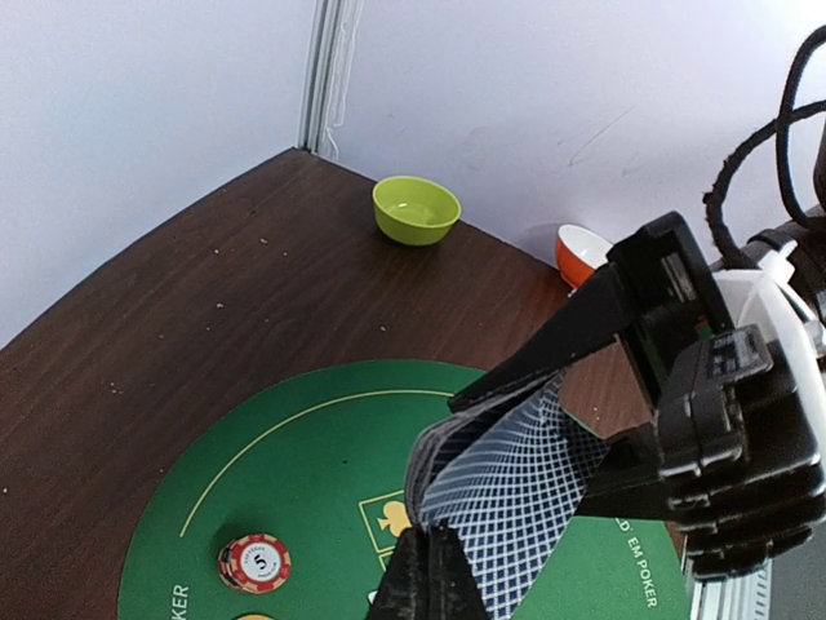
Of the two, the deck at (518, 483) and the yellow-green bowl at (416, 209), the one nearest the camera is the deck.
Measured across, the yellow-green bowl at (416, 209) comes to 11 centimeters.
